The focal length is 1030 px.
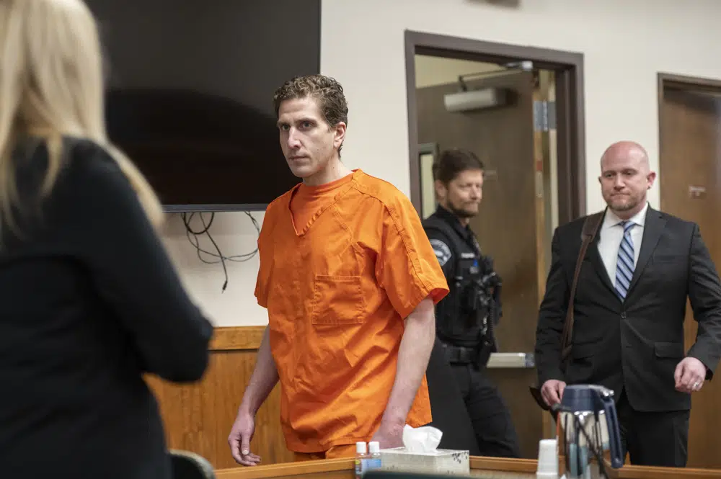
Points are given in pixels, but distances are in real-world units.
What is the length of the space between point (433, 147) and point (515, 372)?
1.38 metres

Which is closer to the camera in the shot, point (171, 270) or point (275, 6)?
point (171, 270)

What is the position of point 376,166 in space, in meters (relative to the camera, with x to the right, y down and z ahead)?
(0.07, -0.31, 4.30)

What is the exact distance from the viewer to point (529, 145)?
211 inches

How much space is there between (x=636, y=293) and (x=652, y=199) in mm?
1926

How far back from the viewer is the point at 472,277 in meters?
4.45

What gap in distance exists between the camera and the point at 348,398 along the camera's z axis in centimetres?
251

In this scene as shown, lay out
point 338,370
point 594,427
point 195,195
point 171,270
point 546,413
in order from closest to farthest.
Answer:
point 171,270
point 594,427
point 338,370
point 195,195
point 546,413

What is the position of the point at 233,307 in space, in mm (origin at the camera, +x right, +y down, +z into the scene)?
(-480, 256, 3877)

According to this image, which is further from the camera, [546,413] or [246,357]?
[546,413]

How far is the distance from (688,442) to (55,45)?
504cm

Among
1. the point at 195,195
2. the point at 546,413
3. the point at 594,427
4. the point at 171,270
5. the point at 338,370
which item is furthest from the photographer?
the point at 546,413

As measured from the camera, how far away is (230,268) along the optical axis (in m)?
3.87

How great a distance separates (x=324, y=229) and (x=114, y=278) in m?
1.47

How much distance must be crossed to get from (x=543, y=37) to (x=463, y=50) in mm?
562

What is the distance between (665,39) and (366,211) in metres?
3.53

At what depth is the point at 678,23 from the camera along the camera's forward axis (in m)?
5.63

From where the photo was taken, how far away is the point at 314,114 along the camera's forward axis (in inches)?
103

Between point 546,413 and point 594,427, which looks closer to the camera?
point 594,427

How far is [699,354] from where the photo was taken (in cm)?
338

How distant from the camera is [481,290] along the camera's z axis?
445 cm

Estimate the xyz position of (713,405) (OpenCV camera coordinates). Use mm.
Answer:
(1957, 919, 5699)

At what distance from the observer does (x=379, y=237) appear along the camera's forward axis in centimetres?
258
